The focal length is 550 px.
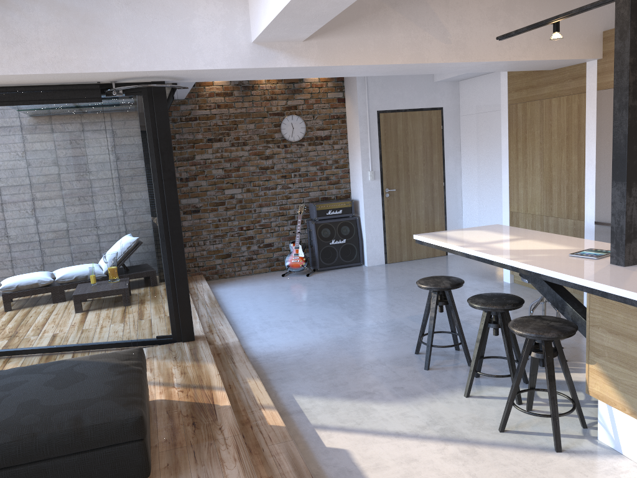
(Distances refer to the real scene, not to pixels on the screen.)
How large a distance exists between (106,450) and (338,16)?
3176 mm

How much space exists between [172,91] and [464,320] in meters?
3.26

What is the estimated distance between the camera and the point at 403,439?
3.14 m

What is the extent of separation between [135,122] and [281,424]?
2.53 meters

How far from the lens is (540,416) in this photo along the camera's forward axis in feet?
9.74

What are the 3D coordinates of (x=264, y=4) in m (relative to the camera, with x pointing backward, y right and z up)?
(-3.36, -0.33, 1.48)

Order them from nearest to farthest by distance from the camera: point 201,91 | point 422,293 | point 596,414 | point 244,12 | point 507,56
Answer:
point 596,414 → point 244,12 → point 507,56 → point 422,293 → point 201,91

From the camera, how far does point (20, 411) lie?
2.53m

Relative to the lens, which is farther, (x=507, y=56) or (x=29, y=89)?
(x=507, y=56)

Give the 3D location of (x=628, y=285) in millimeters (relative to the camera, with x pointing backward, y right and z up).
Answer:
(-2651, 1490, -185)

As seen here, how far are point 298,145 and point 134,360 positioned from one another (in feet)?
16.5

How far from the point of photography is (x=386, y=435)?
3206 millimetres

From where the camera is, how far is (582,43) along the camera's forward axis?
463 cm

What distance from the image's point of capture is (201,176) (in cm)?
735

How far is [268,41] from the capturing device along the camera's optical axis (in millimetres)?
3821

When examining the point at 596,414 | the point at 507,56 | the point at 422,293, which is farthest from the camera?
the point at 422,293

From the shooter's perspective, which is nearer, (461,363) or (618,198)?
(618,198)

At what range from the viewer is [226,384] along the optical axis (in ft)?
12.6

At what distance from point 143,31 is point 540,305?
4283mm

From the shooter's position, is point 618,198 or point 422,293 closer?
point 618,198

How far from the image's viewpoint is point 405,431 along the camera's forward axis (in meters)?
3.23

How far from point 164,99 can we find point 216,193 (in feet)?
10.8

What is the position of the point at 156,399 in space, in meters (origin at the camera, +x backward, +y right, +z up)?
(-3.44, -1.01, -0.95)
